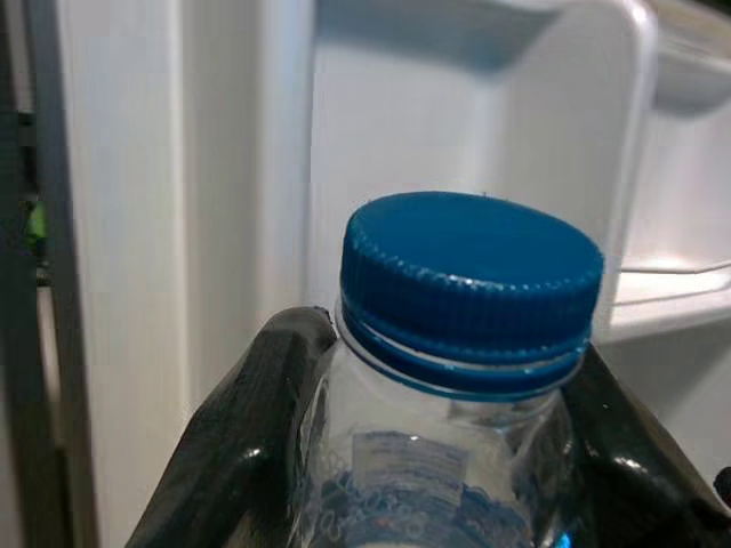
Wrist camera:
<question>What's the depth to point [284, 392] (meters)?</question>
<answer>About 0.066m from the camera.</answer>
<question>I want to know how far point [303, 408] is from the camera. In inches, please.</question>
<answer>Its depth is about 2.6in.</answer>
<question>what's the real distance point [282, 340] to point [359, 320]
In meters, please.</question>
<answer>Close to 0.019m.</answer>
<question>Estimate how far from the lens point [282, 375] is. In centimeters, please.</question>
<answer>It's about 6.8cm away.</answer>
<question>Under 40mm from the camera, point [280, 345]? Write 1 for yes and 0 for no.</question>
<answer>0</answer>
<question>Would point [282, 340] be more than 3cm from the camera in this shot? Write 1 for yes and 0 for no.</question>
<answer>1</answer>
